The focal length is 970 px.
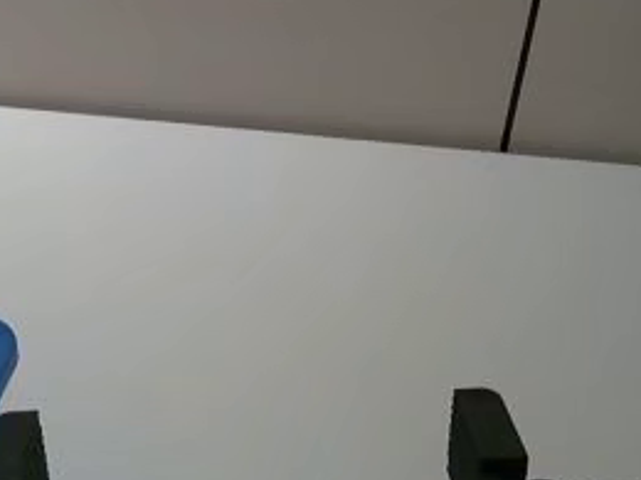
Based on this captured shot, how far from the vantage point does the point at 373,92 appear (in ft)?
1.832

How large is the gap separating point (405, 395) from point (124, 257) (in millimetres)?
149

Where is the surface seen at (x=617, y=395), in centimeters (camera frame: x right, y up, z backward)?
(12.2, -6.4, -42.2)

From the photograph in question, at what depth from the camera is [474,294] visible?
466 mm

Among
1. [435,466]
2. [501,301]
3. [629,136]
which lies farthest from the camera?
[629,136]

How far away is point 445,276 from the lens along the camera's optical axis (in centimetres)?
47.4

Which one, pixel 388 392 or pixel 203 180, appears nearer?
pixel 388 392

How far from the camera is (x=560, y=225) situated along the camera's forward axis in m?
0.517

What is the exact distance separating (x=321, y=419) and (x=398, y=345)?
0.057 meters

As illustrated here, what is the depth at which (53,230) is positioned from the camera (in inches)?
18.51

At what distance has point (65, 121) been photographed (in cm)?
55.0

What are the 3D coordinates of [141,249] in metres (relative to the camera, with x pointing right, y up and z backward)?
(-0.087, -0.005, -0.465)

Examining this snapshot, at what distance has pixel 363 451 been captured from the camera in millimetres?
382

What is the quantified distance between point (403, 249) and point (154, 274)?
0.405ft

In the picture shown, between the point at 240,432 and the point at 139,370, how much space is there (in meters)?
0.053

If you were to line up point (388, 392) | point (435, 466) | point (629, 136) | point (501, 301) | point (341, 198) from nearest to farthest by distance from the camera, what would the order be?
1. point (435, 466)
2. point (388, 392)
3. point (501, 301)
4. point (341, 198)
5. point (629, 136)

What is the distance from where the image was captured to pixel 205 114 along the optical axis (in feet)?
1.869

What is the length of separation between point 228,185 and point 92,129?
0.094m

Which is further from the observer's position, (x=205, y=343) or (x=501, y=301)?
(x=501, y=301)

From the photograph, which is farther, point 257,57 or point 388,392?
point 257,57

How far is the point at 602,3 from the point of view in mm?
524

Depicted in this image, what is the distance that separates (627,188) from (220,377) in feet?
0.884

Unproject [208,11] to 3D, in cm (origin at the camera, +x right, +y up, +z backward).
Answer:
(-6.3, 12.8, -53.2)
